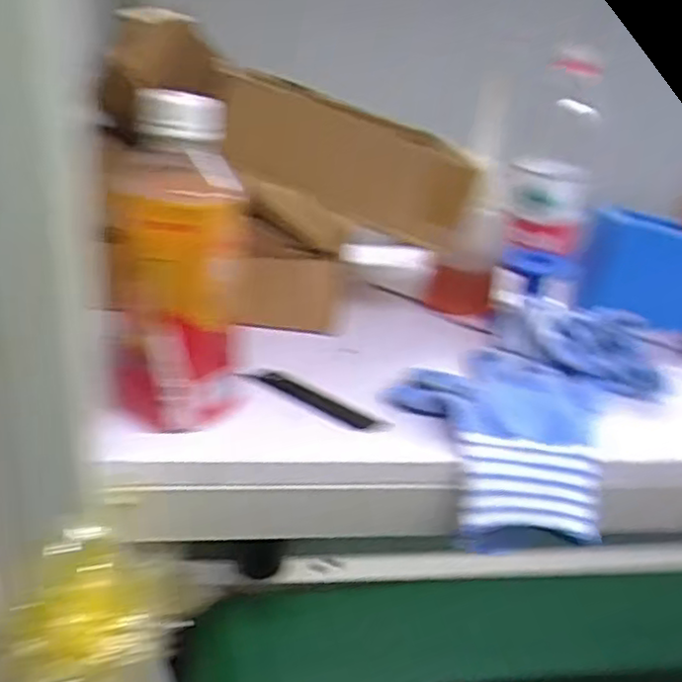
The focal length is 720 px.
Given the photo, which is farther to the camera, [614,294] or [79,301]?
[614,294]

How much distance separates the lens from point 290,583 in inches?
40.51

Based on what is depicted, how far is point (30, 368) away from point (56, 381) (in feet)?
0.042

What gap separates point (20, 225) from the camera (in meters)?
0.297

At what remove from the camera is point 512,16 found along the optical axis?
60.2 centimetres

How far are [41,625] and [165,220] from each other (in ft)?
0.692

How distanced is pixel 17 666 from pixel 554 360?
1.305ft

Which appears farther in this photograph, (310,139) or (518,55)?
(310,139)

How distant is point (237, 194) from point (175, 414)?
0.130m

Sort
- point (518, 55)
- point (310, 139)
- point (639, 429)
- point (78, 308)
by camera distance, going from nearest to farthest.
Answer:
point (78, 308)
point (518, 55)
point (310, 139)
point (639, 429)

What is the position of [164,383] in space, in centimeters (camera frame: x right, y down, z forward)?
(-9.8, 2.3, 40.1)

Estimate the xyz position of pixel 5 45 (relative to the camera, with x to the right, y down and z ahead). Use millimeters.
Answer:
(-125, -110, 267)

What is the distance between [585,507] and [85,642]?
0.286 metres

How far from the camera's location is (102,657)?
0.355 m

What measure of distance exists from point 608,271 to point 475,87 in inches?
26.29

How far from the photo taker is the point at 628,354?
522mm

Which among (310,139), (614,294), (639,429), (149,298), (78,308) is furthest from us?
(614,294)

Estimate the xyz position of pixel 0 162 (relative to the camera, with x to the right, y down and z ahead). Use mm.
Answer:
(-135, -71, 286)

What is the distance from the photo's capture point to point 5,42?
0.267m

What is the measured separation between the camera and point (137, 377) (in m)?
0.399

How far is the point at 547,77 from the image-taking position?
23.41 inches

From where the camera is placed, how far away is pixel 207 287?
1.301 feet

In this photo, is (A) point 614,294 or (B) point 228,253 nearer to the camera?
(B) point 228,253
